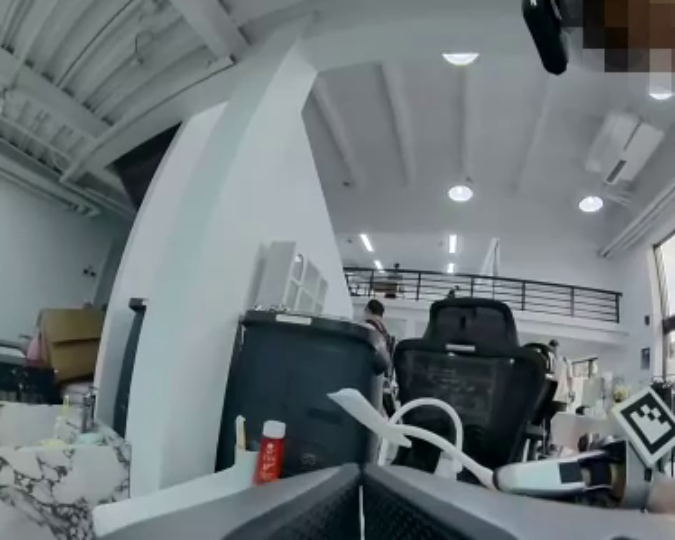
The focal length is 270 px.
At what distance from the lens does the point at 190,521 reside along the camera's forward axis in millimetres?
52

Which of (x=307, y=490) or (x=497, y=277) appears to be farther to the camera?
(x=497, y=277)

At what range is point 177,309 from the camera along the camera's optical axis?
74.3 centimetres

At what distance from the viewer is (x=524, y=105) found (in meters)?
4.241

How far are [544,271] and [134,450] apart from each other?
7.505 metres

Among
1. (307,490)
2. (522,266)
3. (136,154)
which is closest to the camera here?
(307,490)

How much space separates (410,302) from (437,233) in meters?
1.890

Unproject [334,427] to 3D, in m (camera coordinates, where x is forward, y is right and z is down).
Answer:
(0.772, -0.013, 0.499)

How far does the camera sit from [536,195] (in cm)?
564.0

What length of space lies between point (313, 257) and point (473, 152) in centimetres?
461.8

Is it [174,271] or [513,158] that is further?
[513,158]

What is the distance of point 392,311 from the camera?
6129 mm

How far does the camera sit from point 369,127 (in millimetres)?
5806

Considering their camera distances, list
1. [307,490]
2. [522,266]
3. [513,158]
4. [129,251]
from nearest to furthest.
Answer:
[307,490] → [129,251] → [513,158] → [522,266]

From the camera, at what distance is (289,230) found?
2.756 m

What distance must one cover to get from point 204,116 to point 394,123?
4.691m

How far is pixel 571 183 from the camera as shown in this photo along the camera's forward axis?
4.977 meters

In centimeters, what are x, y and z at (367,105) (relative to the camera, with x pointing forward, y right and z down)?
(536.4, 56.2, -336.8)

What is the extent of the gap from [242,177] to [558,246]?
24.013ft

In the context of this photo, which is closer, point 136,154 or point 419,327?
point 136,154

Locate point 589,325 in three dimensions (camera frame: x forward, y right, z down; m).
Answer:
(4.837, 5.864, 0.993)

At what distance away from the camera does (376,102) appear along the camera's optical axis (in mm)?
5247

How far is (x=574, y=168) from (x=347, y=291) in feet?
18.057
